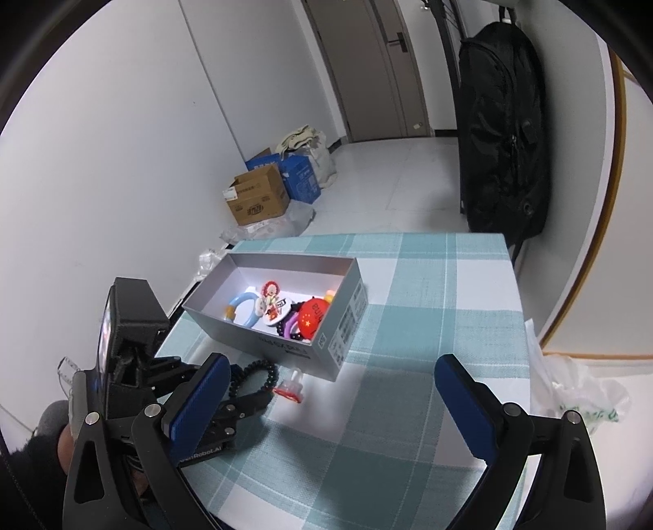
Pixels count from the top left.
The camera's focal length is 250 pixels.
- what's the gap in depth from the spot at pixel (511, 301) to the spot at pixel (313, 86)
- ~61.4in.
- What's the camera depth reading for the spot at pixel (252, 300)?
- ~12.7in.
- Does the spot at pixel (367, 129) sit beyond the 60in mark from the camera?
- Yes.
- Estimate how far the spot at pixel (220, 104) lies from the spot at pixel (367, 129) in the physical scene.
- ~63.5in.
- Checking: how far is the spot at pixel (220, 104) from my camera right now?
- ~39.7in.
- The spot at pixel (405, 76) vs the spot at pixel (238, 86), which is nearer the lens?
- The spot at pixel (238, 86).
